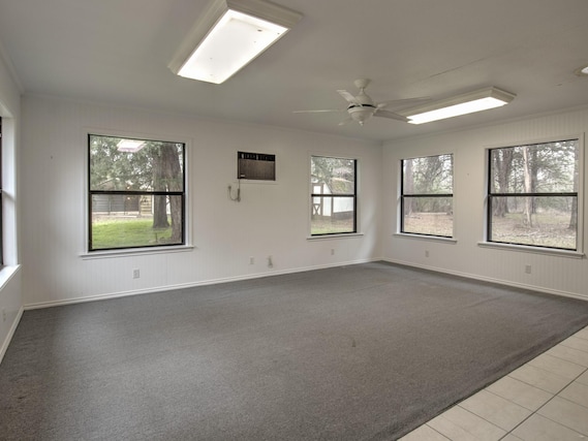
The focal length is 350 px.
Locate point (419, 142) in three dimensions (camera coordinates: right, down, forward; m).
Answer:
(2.30, -1.44, 6.48)

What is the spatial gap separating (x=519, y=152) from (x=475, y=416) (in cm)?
436

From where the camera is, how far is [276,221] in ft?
19.4

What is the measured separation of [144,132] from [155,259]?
1.71 metres

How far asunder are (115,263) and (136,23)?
3.11 metres

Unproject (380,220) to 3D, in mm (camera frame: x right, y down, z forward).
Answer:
(1797, 1, 7302)

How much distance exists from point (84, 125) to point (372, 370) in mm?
4240

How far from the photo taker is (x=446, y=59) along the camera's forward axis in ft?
9.91

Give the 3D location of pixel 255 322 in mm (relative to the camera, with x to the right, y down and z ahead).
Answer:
(-395, 1061, 3674)

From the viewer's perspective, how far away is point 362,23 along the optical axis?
2437mm

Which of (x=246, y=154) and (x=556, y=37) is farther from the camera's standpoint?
(x=246, y=154)

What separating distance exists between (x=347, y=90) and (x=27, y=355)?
12.6 ft

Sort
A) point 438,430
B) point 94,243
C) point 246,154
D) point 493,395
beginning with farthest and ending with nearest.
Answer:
point 246,154 > point 94,243 > point 493,395 > point 438,430

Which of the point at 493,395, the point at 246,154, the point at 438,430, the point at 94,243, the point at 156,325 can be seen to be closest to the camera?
the point at 438,430

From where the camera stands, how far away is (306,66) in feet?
10.4

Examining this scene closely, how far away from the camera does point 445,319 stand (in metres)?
3.75

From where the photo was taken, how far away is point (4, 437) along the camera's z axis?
1.93 m

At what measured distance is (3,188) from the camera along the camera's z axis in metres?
3.55

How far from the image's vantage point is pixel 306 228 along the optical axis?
20.6ft

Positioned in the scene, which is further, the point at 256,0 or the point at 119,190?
the point at 119,190

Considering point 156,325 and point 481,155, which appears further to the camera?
point 481,155

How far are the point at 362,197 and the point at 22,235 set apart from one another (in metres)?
5.36

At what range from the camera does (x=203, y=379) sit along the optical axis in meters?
2.53
